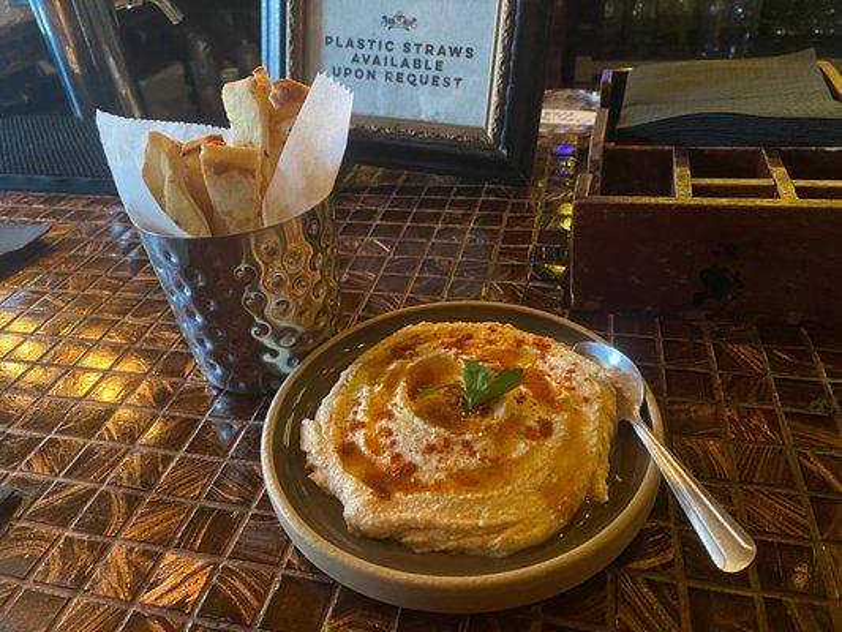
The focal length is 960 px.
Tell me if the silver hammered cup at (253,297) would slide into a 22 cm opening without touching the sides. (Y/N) Y
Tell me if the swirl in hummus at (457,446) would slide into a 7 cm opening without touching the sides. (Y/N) N
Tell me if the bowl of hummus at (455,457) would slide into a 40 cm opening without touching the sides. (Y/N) Y
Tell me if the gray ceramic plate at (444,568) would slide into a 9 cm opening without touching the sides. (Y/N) N
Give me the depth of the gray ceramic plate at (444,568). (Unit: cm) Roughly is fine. around 42 cm
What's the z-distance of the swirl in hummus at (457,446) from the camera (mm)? around 453 mm
